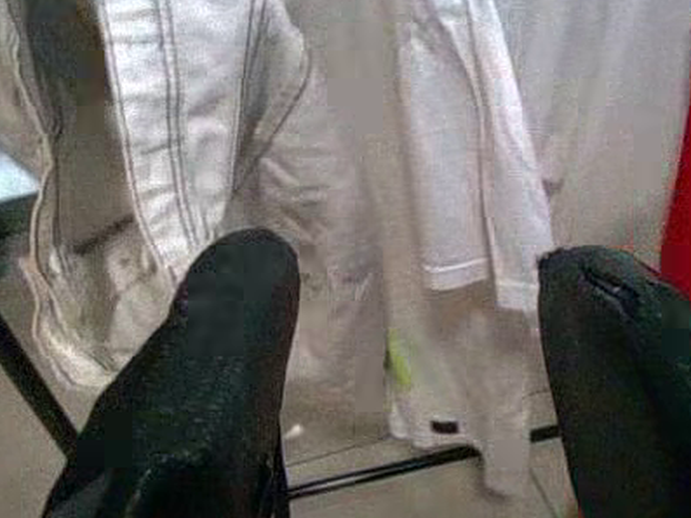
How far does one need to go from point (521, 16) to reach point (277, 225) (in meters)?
0.249

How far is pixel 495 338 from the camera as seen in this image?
0.529 m

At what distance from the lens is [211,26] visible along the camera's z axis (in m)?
0.348

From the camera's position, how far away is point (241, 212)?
455 mm

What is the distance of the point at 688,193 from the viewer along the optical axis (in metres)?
0.389

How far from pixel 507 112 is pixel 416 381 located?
30.8 cm

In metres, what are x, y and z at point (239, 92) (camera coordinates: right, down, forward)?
(-0.057, -0.090, 0.374)

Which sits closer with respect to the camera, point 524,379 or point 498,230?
point 498,230

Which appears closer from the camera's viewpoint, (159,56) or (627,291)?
(627,291)

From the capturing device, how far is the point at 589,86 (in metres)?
0.525

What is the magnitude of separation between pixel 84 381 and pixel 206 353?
0.417 metres

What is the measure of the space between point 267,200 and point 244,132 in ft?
0.195

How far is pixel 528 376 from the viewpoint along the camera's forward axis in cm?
55.3

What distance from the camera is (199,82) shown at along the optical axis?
0.361 meters

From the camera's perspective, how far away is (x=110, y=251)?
1.744 feet

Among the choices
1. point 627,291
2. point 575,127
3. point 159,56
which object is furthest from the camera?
point 575,127

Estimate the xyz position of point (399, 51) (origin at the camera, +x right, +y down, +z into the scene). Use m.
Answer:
(0.028, -0.107, 0.353)

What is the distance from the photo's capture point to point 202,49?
0.352 m

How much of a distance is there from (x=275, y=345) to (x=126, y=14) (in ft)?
0.981

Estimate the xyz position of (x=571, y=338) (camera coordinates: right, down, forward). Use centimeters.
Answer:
(2.9, 1.0, 8.9)

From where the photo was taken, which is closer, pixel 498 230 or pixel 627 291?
pixel 627 291

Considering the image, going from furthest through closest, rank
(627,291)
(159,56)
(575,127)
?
(575,127), (159,56), (627,291)

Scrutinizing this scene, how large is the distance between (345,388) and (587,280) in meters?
0.498
